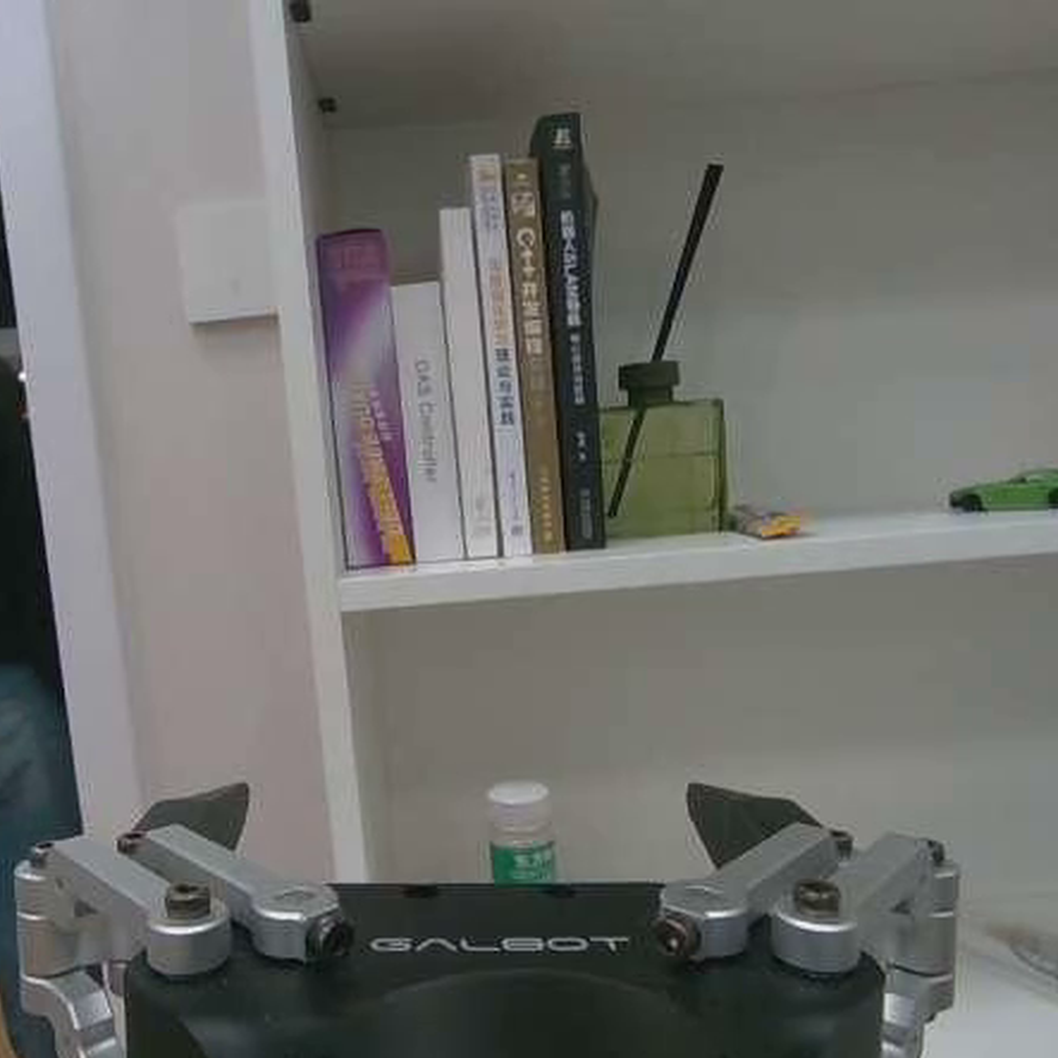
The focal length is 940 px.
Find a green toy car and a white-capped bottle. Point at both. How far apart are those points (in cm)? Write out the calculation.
Green toy car: at (1028, 490), depth ≈ 59.1 cm
White-capped bottle: at (519, 832), depth ≈ 56.4 cm
Offset in the image plane ≈ 38.7 cm
Depth offset = 59.1 − 56.4 = 2.7 cm
Distance = √(offset in the image plane² + depth offset²) = √(38.7² + 2.7²) = 38.8 cm
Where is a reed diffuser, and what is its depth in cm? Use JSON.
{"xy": [657, 457], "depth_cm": 63.2}
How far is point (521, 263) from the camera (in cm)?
55.8
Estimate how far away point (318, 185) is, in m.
0.611
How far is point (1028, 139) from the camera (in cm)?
72.3
